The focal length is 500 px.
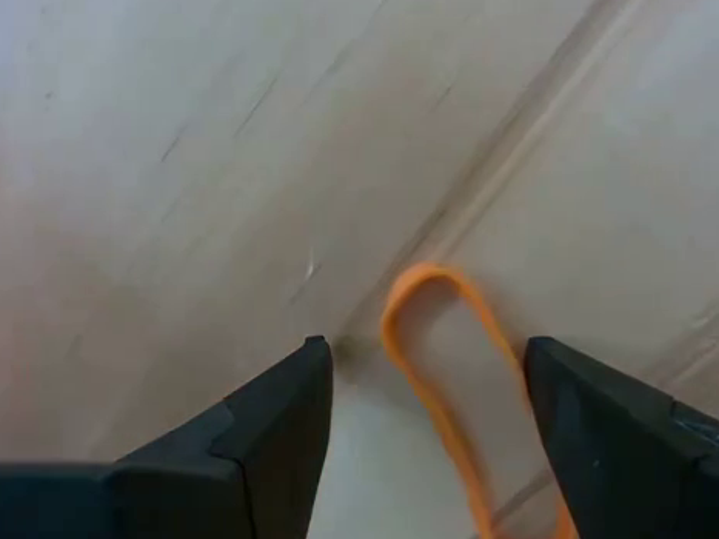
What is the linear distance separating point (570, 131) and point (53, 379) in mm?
130

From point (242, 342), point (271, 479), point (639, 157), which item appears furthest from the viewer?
point (242, 342)

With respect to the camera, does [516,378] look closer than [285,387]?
No

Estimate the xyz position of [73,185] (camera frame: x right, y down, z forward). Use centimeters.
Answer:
(-6.2, -1.8, 11.2)

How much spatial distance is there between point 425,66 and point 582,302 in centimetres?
5.8

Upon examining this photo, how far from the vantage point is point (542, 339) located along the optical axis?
0.103m

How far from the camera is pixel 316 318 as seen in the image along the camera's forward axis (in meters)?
0.111

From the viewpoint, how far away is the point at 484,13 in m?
0.093

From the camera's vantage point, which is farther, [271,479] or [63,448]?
[63,448]

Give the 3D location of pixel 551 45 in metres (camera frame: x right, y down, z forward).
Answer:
(0.036, -0.042, 0.092)

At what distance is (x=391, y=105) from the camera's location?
99 mm

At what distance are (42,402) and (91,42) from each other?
0.085m

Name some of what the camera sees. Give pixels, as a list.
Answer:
- orange rubber band (448, 367)

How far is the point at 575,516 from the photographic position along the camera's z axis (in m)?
0.085

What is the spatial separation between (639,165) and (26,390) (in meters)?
0.148

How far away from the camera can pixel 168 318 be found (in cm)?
11.6

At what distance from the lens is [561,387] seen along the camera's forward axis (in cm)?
8.8

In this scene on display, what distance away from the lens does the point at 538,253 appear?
0.101 metres
